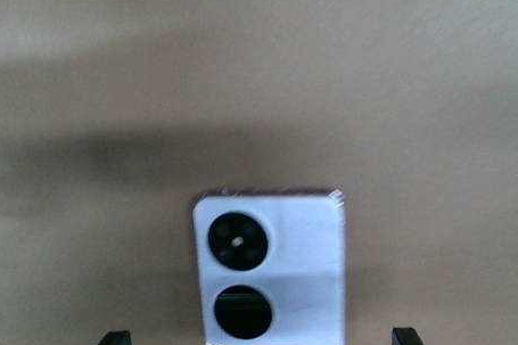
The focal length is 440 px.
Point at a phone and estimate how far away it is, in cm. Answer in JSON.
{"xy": [270, 245], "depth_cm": 21.6}
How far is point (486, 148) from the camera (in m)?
0.213
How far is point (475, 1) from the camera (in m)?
0.198
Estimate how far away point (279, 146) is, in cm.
22.2
